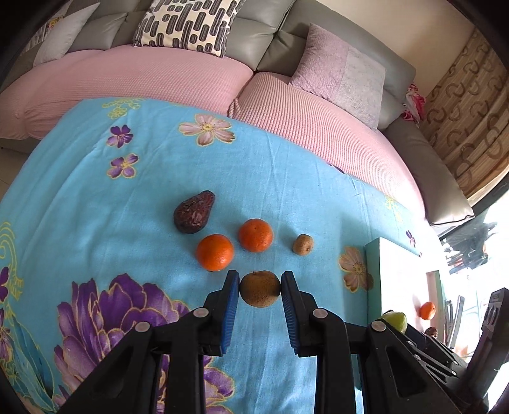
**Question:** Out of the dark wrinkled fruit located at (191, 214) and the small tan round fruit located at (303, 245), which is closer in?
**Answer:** The dark wrinkled fruit, I think.

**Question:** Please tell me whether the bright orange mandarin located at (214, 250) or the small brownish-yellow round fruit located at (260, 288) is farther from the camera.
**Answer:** The bright orange mandarin is further away.

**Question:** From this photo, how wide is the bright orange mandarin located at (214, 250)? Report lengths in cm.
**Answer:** 3.5 centimetres wide.

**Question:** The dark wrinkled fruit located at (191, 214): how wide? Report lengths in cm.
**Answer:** Close to 3.3 centimetres.

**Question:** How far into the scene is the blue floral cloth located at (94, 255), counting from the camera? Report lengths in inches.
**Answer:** About 5.4 inches.

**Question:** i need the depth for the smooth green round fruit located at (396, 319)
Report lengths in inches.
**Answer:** Somewhere near 5.8 inches.

